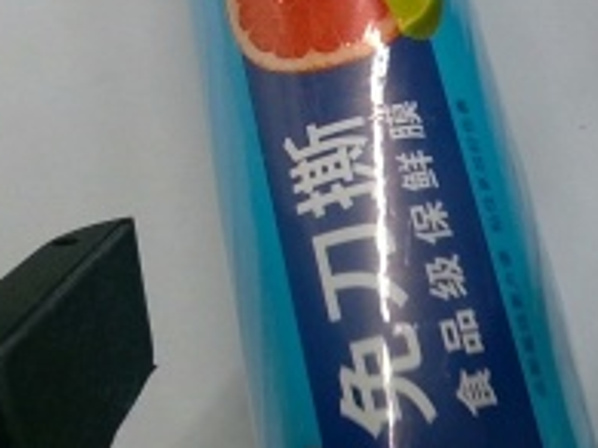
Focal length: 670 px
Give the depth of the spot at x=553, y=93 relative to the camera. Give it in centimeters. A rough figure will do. around 17 centimeters
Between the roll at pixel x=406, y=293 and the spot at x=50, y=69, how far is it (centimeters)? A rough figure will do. around 12 centimeters
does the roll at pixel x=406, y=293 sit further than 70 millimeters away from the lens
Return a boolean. true
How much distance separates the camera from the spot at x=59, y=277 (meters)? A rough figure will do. around 0.08 meters
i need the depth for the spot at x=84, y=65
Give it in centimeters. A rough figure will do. around 18 centimeters
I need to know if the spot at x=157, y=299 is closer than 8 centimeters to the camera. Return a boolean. false
